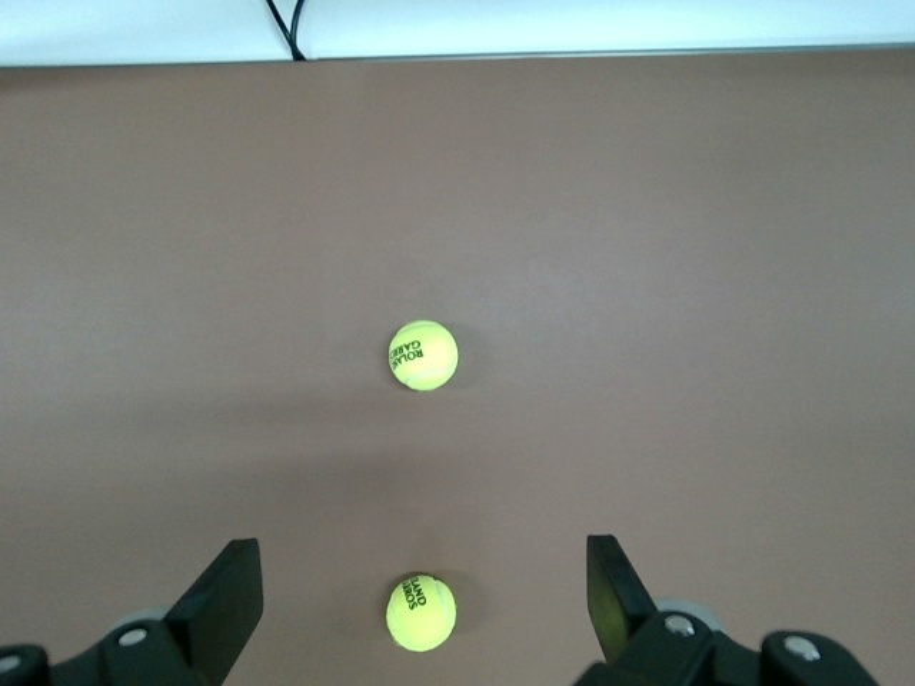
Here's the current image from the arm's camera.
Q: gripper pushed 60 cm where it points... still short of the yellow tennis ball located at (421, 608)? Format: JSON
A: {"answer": false}
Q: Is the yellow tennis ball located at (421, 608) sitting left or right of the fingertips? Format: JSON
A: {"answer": "left"}
